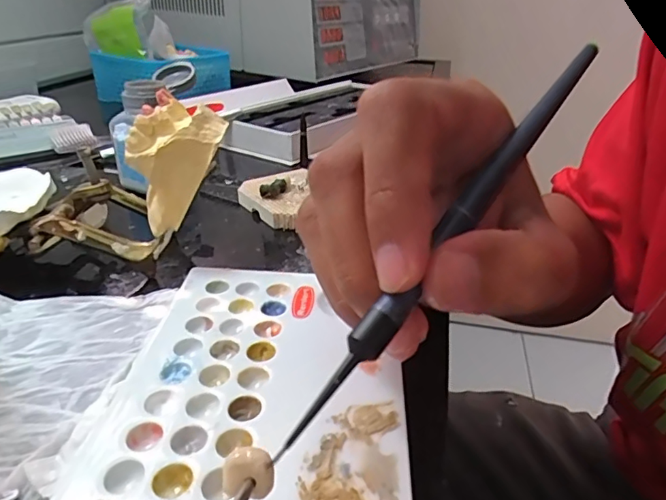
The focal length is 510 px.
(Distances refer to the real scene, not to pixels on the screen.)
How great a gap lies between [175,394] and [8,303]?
0.11m

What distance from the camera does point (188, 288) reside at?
8.66 inches

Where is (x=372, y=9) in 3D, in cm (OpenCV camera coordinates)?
(5.9, -36.4, 76.9)

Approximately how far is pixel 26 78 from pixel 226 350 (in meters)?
0.70

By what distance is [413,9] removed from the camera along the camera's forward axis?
2.834 ft

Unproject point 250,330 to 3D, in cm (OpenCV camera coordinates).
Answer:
(-3.2, 3.1, 19.7)

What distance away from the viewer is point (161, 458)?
5.68 inches

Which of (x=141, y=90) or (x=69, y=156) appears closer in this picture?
(x=141, y=90)

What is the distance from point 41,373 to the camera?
187 millimetres

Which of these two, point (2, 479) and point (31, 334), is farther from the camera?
point (31, 334)

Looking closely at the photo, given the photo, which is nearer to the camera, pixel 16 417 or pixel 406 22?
pixel 16 417

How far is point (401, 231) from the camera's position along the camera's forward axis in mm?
117

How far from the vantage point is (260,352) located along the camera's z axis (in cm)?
19.0

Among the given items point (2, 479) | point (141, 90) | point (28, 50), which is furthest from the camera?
point (28, 50)

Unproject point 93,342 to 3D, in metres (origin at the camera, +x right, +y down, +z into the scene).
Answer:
(-0.096, 0.037, 0.203)

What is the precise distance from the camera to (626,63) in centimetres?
103.6

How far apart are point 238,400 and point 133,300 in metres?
0.09

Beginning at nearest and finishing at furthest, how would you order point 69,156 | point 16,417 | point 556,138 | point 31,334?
point 16,417
point 31,334
point 69,156
point 556,138

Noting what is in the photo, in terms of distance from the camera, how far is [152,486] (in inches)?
5.37

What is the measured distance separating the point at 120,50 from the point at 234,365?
1.809 ft

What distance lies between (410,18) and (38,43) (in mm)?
589

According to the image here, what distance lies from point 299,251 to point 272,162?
0.15m

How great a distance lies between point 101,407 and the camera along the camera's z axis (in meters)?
0.17
